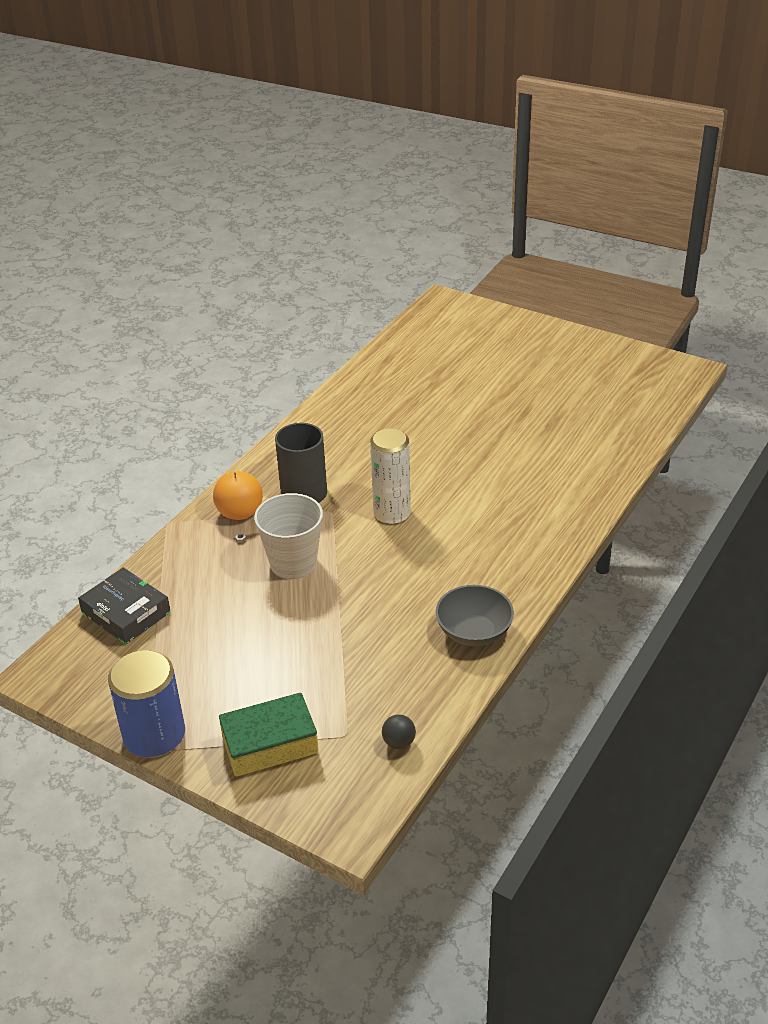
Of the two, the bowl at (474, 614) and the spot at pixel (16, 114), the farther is the spot at pixel (16, 114).
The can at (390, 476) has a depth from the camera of 171cm.
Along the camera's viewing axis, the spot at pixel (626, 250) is 368cm out.
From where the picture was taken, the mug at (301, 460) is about 175cm away.
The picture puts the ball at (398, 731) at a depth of 144cm.
